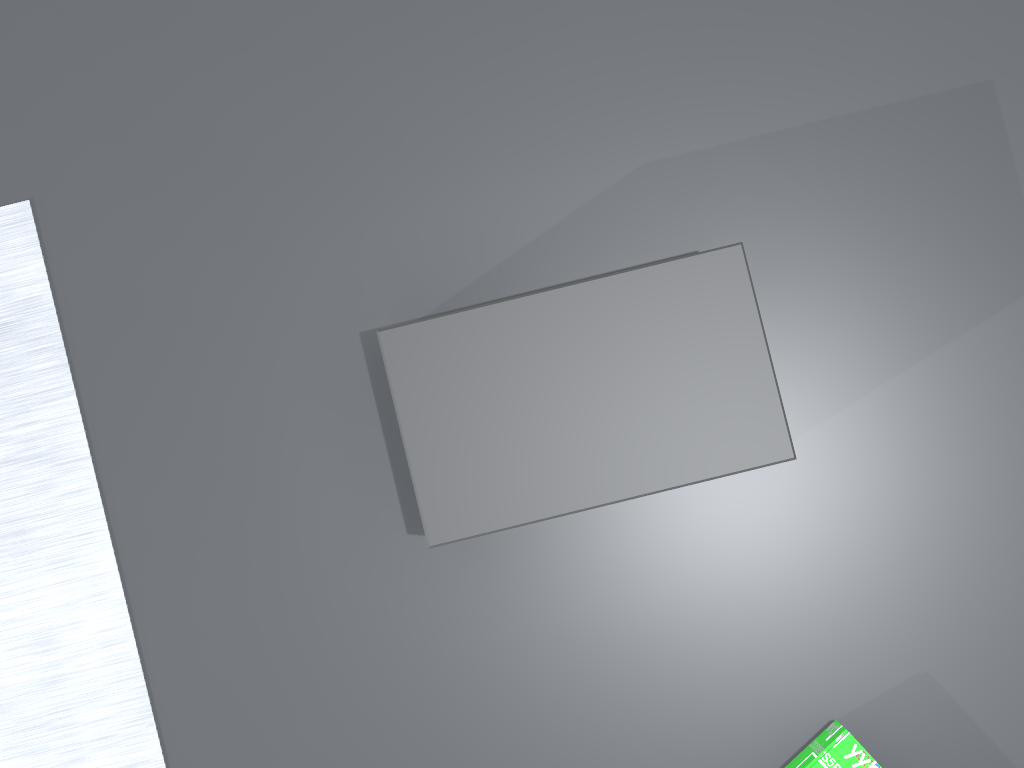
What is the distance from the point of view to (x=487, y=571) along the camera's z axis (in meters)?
0.436

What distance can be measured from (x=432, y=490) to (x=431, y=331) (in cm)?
5.0

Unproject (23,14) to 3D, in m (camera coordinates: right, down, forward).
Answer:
(-0.172, -0.130, 0.442)

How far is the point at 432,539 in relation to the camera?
39.2 cm

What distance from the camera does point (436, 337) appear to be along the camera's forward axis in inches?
15.51

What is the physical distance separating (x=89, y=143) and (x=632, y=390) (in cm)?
21.1

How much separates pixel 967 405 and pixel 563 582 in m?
0.154

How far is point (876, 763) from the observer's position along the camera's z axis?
41.9 cm

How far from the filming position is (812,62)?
17.40 inches

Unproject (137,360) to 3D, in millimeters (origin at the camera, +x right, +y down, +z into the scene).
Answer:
(-131, -8, 438)

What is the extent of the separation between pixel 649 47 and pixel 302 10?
0.123m

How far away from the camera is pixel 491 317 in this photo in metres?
0.394

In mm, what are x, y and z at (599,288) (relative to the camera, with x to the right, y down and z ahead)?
(28, -30, 394)

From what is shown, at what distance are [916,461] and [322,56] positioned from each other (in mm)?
252

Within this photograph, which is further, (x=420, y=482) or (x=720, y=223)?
(x=720, y=223)

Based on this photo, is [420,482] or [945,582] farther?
[945,582]

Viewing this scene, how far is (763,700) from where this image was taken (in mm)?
434

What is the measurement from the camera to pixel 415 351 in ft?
1.292

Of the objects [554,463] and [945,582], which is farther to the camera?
[945,582]

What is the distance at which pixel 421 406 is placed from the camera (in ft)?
1.290

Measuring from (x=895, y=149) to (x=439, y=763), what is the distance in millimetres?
267
